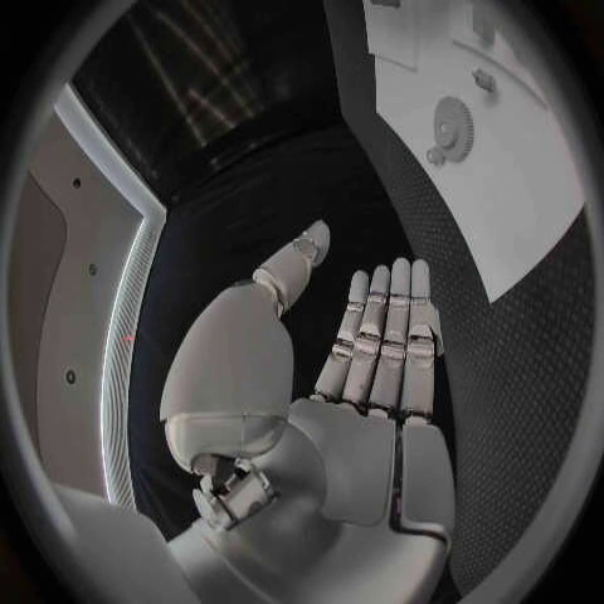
How much distance lies between pixel (443, 312) and pixel (346, 164), point to point? I need it in cm.
Answer: 100.3
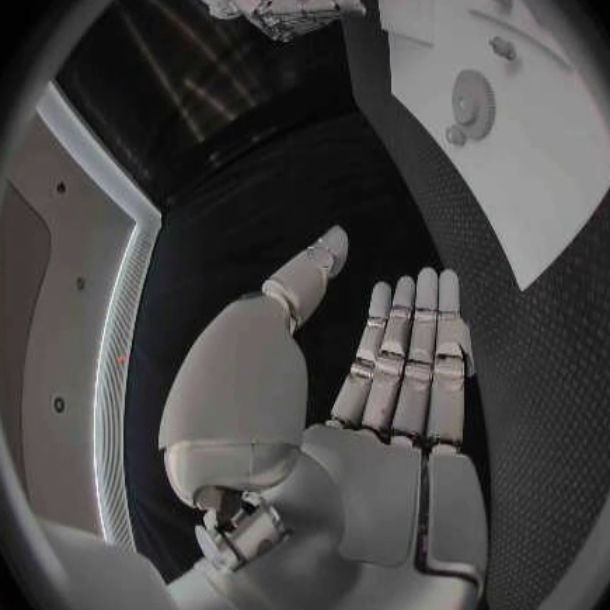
How much distance lies between pixel (234, 132) and pixel (251, 164), point to point? I need it in cm.
Answer: 31.3
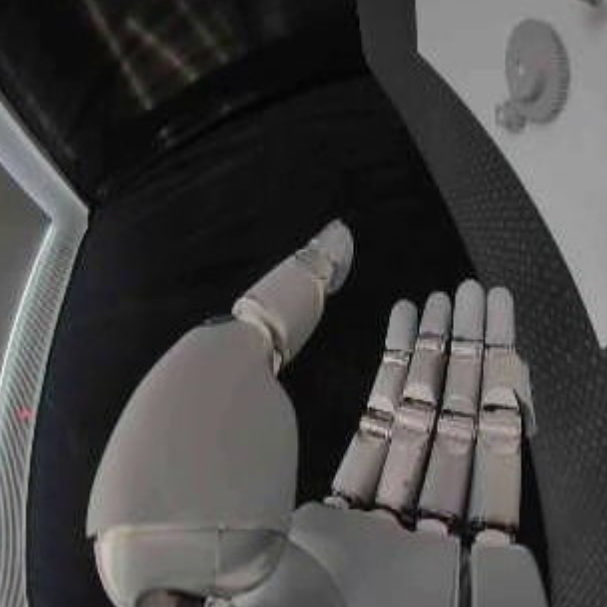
How much distance lies between pixel (284, 64) and pixel (216, 188), point to point? I need it in cm.
Answer: 69.4
